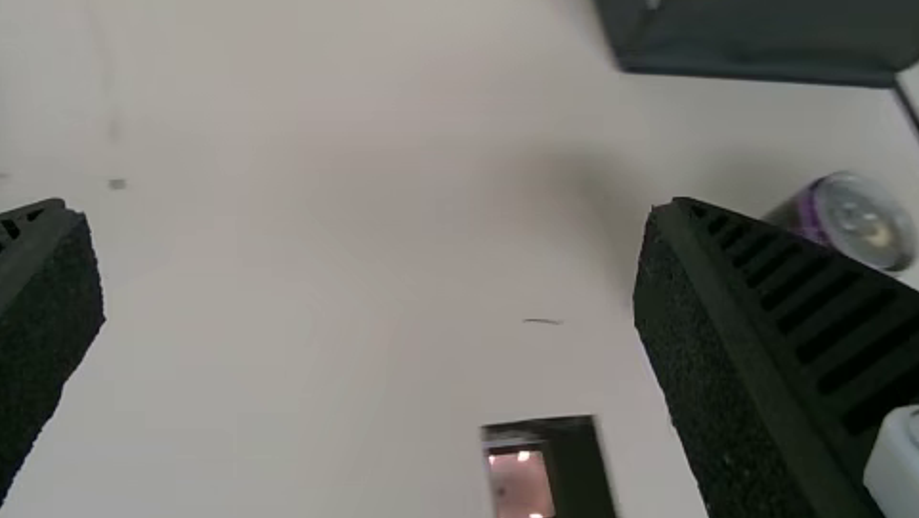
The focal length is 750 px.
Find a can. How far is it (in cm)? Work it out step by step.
Pixel: (856, 220)
Edges: (799, 191), (918, 244)
Size in pixels = sqrt((918 - 799)**2 + (244 - 191)**2) = 130 px
Physical size ~ 5.7 cm
Depth = focal length * physical size / size in pixels = 750 * 5.7 / 130 = 32.9 cm
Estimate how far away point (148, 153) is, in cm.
42.4
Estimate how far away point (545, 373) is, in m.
0.425
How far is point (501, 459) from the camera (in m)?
0.394
